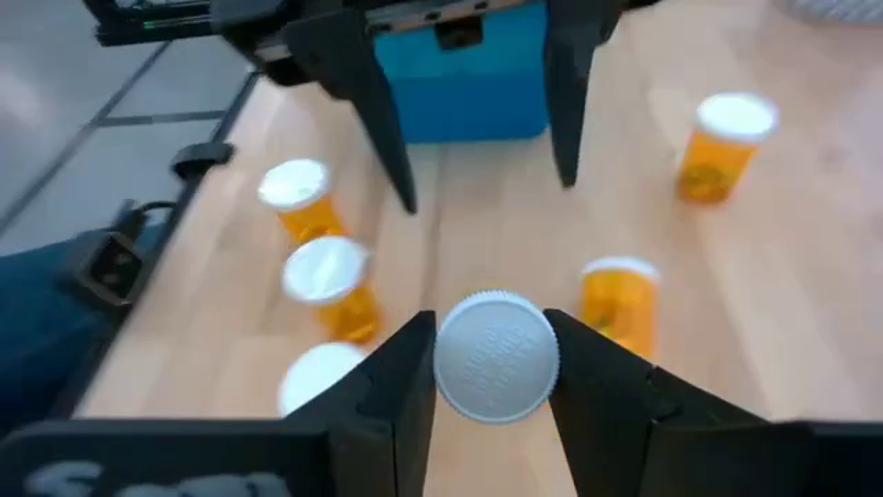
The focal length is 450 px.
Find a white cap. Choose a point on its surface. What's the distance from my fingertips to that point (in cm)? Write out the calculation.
Where the fingertips would meet: pixel (486, 328), depth: about 10.9 cm
White cap: pixel (498, 359), depth: about 9.2 cm
Forward = object depth - fingertip depth = 9.2 - 10.9 = -1.7 cm
Right of the fingertips: about 0.1 cm
Down from the fingertips: about 0.4 cm
Straight-line distance = sqrt(forward^2 + right^2 + down^2) = sqrt((-1.7)^2 + 0.1^2 + 0.4^2) = 1.7 cm
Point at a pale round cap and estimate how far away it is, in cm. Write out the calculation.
Location: (329, 359)
Opposite edges: (279, 395), (353, 346)
Size in pixels = sqrt((353 - 279)^2 + (395 - 346)^2) = 89 px
Actual size: about 4.1 cm
Depth = focal length * actual size / size in pixels = 450 * 4.1 / 89 = 20.7 cm
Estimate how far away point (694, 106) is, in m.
0.40
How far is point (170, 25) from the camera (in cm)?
61.8
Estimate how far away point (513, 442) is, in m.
0.24
